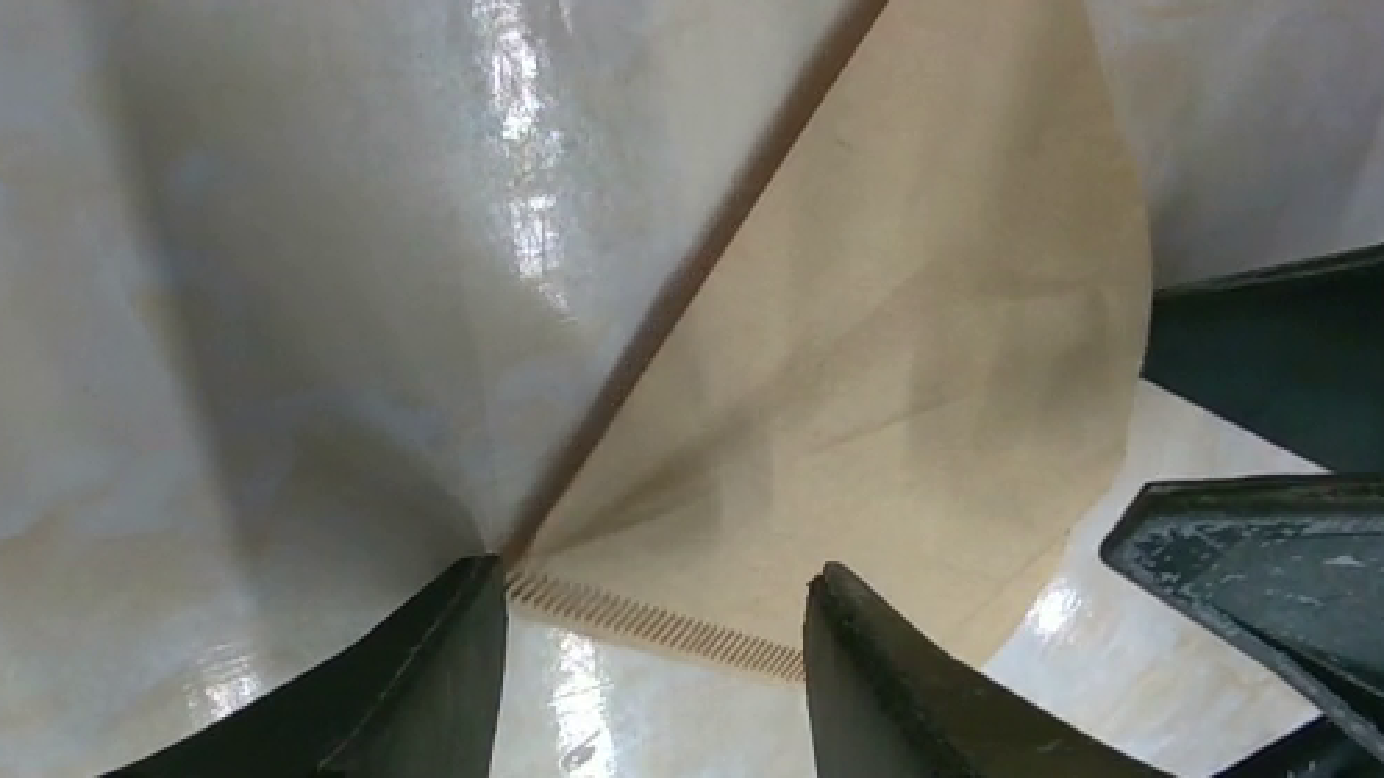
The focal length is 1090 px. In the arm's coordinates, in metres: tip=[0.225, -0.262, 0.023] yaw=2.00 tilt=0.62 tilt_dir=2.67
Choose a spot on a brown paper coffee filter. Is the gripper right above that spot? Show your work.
Brown paper coffee filter: pixel (887, 393)
Spot straight below the gripper: (606, 549)
Offset right in the picture ~ 0.048 m
Offset up in the picture ~ 0.014 m
Picture right, in the arm's axes = (cos(yaw), sin(yaw)) = (cos(2.00), sin(2.00)) = (-0.416, 0.909)
Picture up, in the arm's axes = (-sin(yaw), cos(yaw)) = (-0.909, -0.416)
Move = offset right * picture right + offset up * picture up = 0.048 * (-0.416, 0.909) + 0.014 * (-0.909, -0.416) = (-0.033, 0.038) m
Goal = tip + move = (0.225, -0.262) + (-0.033, 0.038) = (0.192, -0.224) m
Length of the move = sqrt((-0.033)**2 + 0.038**2) = 0.050 m
Lined up (within 0.02 m)? 0.050 >= 0.02, so no
